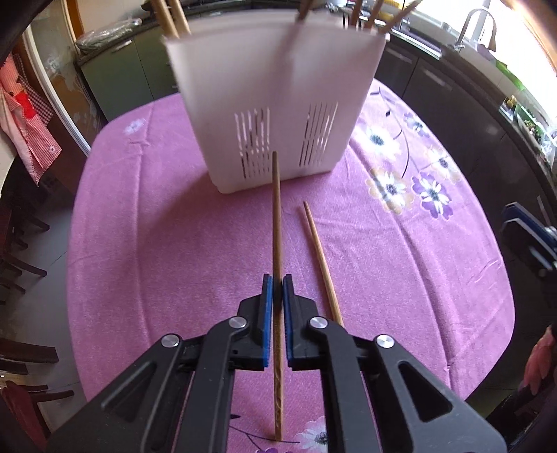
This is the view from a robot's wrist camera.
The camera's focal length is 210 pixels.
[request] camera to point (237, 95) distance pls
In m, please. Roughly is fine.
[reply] 0.11 meters
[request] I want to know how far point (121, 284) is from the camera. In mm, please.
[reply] 168 millimeters
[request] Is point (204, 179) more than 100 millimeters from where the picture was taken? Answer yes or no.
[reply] yes
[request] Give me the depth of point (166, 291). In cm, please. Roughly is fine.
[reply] 17 centimeters
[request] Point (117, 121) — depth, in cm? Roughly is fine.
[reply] 28 centimeters
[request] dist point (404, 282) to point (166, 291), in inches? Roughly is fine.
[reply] 9 inches
